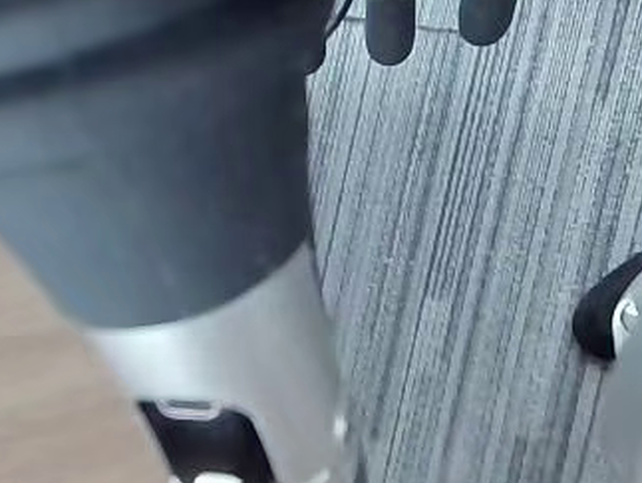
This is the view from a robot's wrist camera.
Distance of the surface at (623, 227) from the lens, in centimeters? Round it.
54 centimeters.
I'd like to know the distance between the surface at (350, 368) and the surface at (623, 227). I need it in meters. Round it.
0.30 meters.
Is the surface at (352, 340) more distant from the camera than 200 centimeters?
No.
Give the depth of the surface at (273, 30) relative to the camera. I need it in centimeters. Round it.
5 centimeters.
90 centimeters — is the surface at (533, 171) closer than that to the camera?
Yes.
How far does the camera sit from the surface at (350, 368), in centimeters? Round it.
65 centimeters.
